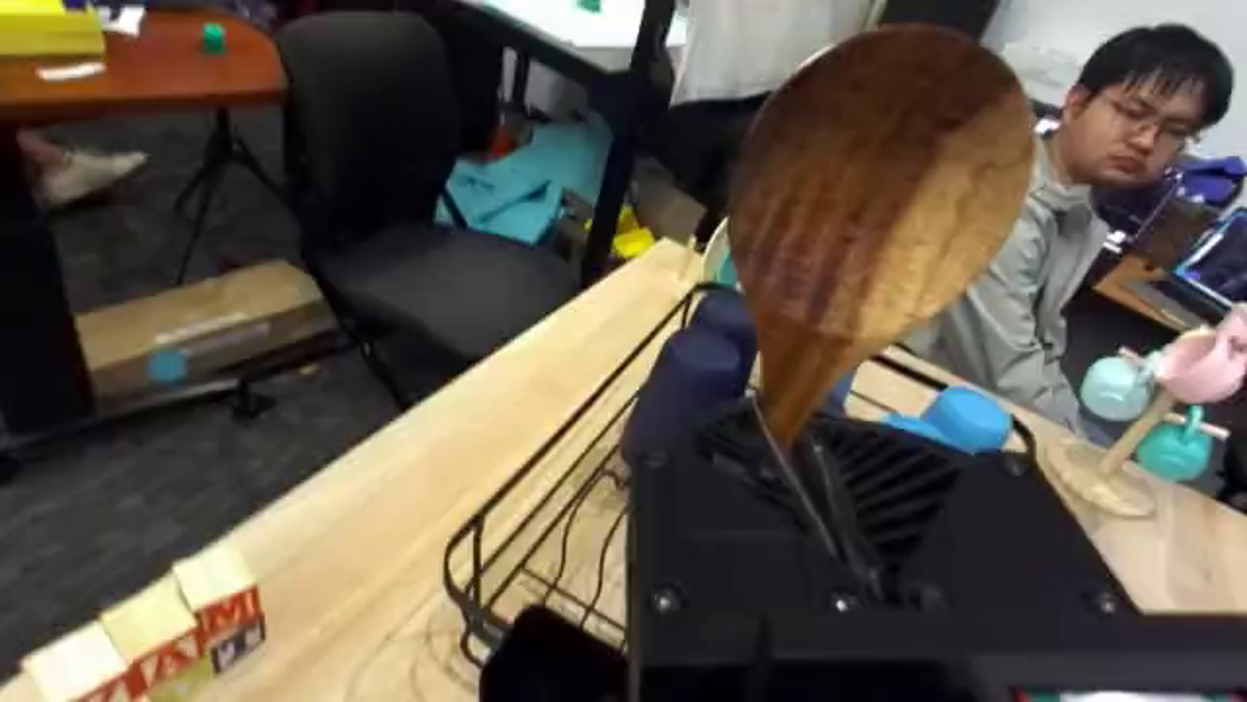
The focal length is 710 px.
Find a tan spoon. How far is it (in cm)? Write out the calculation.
Pixel: (879, 195)
Endpoints: (762, 109), (942, 309)
Apparent size = sqrt((942 - 762)^2 + (309 - 109)^2) = 269 px
Actual size ≈ 6.9 cm
Depth = focal length * actual size / apparent size = 710 * 6.9 / 269 = 18.2 cm
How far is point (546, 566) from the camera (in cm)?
47.3
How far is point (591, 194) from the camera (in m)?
2.093
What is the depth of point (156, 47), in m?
1.317
